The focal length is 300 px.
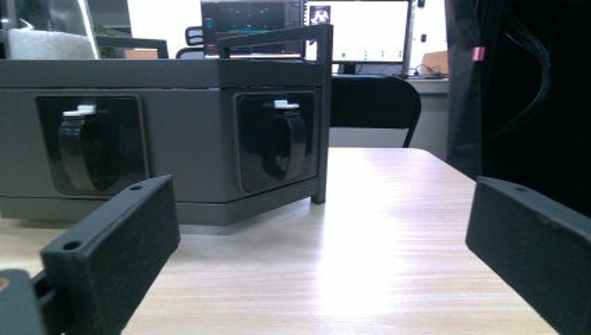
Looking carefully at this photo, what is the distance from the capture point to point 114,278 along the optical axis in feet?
0.204

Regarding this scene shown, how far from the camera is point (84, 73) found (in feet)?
0.577

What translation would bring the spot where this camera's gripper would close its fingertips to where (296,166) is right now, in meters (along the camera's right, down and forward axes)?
(-0.008, -0.007, 0.082)

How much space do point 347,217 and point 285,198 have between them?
0.051m

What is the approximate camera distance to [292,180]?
226 millimetres

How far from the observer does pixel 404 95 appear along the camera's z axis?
98.6 centimetres

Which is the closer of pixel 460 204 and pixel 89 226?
pixel 89 226

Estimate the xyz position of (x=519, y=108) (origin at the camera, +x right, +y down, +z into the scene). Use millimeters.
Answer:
(906, -239, 1215)

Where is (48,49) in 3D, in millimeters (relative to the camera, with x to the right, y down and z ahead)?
(-165, -79, 201)

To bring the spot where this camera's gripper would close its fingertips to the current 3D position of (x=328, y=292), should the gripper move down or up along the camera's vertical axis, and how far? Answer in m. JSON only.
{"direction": "down", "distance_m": 0.056}

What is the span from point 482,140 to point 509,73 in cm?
28.8

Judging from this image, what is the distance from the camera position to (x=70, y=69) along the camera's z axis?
176 mm

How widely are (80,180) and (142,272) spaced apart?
0.443ft

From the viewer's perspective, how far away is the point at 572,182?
115.7 cm

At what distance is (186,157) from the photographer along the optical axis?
0.600ft

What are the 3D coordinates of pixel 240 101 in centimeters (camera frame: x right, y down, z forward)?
(-3.2, -3.9, 17.8)

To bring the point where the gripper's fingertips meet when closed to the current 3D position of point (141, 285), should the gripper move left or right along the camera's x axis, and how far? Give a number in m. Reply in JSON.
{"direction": "left", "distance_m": 0.045}

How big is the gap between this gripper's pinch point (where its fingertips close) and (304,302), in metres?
0.067

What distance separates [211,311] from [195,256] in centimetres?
5.0

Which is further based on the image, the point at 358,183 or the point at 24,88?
the point at 358,183

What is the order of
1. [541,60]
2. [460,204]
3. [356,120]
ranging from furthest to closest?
1. [541,60]
2. [356,120]
3. [460,204]

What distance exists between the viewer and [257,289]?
153 millimetres

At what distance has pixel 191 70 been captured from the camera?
0.169 m

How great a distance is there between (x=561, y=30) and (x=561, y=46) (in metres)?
0.062

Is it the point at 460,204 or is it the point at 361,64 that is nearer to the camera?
the point at 460,204

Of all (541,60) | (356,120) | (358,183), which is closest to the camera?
(358,183)

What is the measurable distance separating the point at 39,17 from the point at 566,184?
158.4cm
